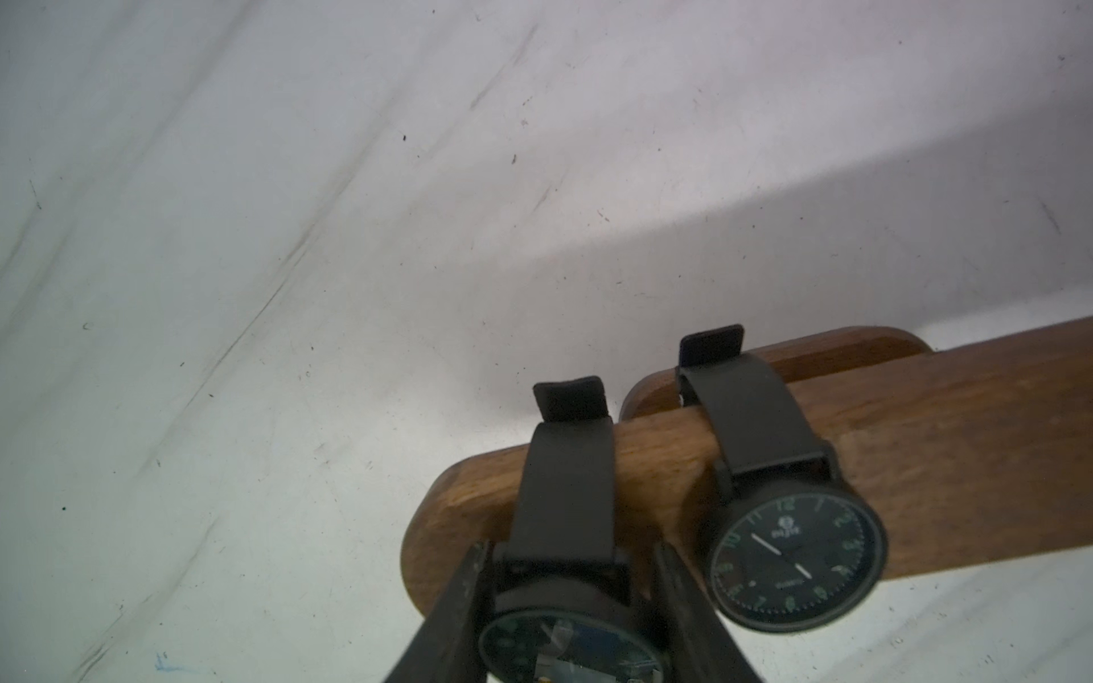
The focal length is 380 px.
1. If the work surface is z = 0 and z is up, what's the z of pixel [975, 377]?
Around 7.9 cm.
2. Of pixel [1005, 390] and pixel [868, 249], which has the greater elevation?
Pixel [1005, 390].
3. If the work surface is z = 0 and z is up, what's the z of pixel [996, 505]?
Around 7.9 cm.
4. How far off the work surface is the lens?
Around 17.1 cm.
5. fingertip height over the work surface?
Around 8.0 cm.
